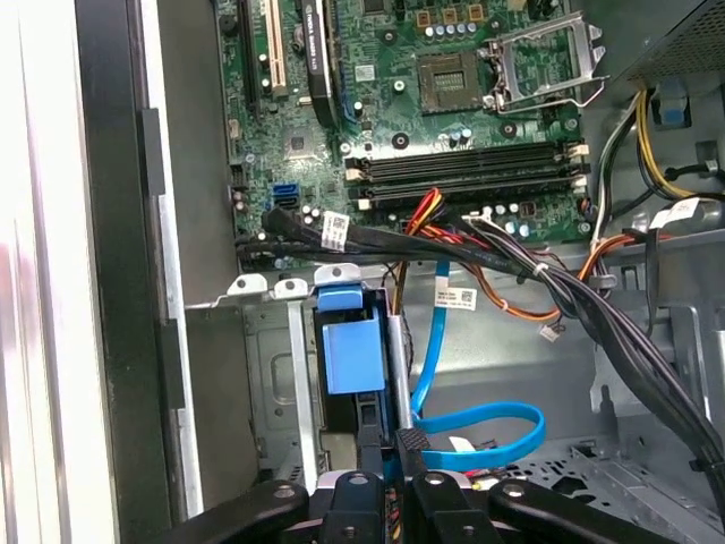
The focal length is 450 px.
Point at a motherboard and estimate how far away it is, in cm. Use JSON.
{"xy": [364, 104], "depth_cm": 31.3}
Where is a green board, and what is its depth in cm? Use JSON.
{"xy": [283, 146], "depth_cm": 31.2}
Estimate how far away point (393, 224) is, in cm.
30.8
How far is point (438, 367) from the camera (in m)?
0.322
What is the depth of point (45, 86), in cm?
33.8
